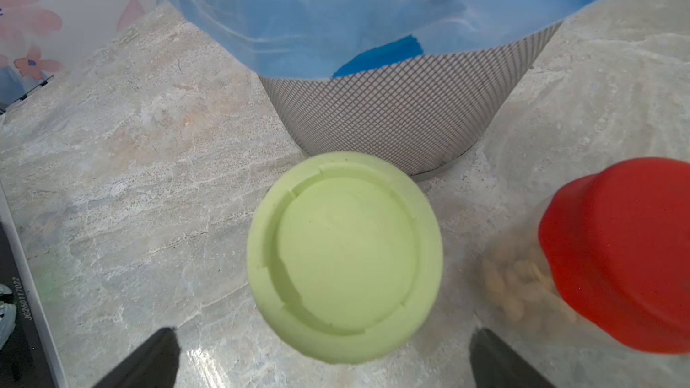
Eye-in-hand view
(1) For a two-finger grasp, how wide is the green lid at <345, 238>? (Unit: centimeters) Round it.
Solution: 8 cm
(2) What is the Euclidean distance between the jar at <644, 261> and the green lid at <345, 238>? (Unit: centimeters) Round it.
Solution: 11 cm
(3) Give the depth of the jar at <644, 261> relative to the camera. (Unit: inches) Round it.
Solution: 5 in
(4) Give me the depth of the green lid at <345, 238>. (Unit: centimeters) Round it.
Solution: 13 cm
